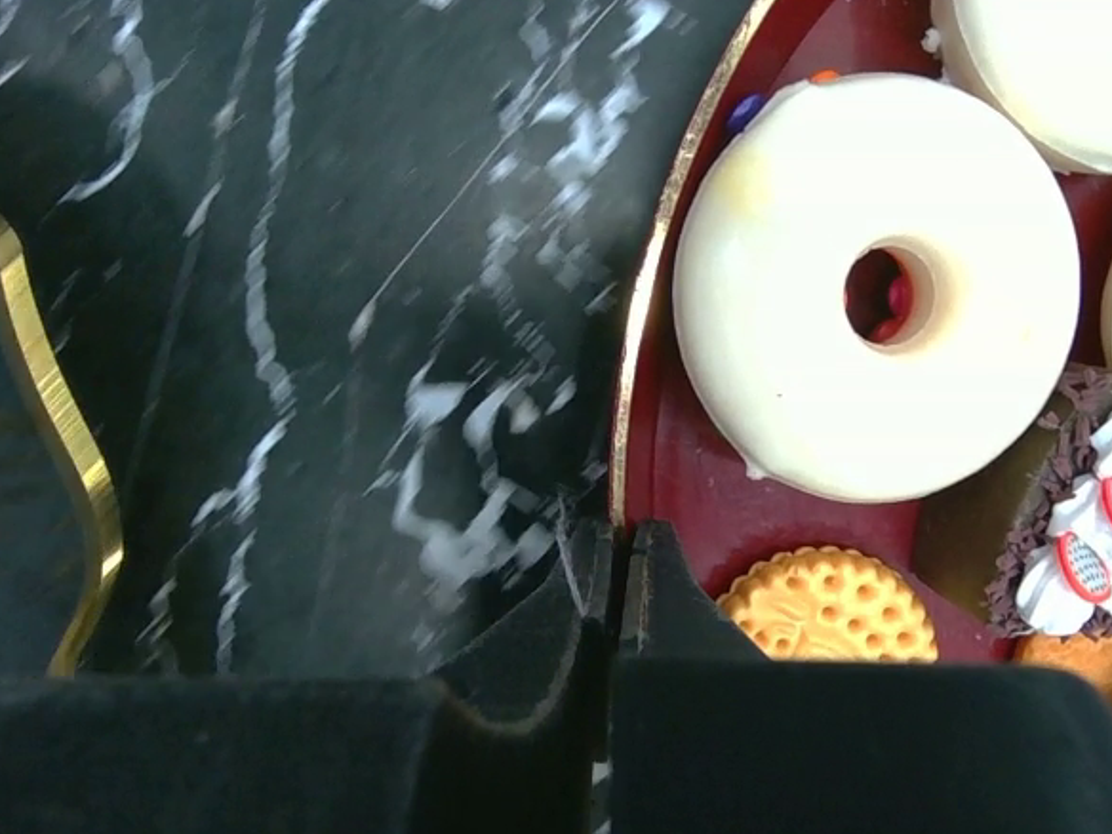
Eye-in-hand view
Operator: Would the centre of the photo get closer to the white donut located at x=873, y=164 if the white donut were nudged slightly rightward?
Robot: no
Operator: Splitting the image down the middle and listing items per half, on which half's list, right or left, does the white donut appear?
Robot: right
